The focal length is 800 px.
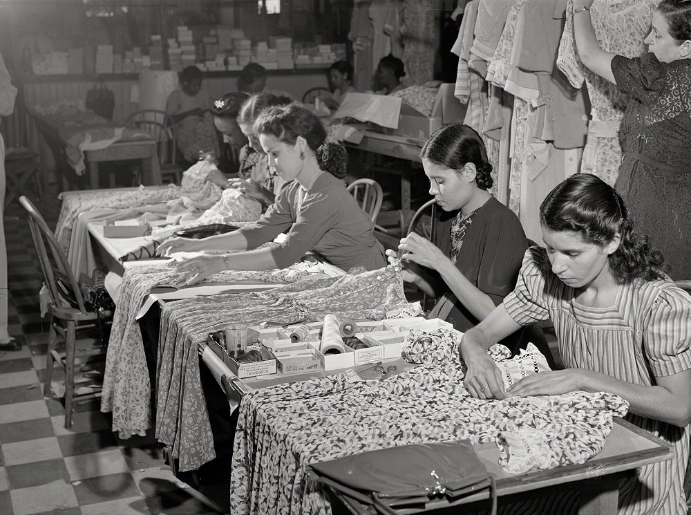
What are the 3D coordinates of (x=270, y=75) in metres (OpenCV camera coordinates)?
(-1.07, -2.59, 11.33)

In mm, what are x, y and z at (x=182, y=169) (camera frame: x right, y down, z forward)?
(-1774, -957, 8688)

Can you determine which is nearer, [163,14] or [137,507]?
[137,507]

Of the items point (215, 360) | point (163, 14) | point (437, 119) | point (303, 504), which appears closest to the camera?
point (303, 504)

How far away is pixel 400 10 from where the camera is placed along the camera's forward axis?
9047mm

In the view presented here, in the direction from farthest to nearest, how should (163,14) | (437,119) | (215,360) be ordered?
(163,14)
(437,119)
(215,360)

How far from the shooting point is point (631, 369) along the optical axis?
2039mm

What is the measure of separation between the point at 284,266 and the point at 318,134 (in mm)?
626

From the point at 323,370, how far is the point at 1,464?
198cm

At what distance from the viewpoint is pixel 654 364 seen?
6.38ft

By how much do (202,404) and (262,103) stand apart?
85.0 inches

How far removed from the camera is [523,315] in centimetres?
230

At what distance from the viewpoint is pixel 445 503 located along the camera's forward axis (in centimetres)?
152

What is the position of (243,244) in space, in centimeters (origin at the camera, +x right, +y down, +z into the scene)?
(-48, -6, 377)

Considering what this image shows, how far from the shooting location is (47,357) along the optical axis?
14.4 feet

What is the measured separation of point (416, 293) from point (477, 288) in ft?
10.00

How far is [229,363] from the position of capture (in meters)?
2.33

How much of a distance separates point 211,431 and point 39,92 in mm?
9010

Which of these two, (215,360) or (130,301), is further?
(130,301)

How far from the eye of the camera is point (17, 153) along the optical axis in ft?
30.0

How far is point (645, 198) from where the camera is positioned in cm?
336

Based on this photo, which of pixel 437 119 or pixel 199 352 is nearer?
pixel 199 352

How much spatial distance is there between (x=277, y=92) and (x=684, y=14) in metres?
7.52
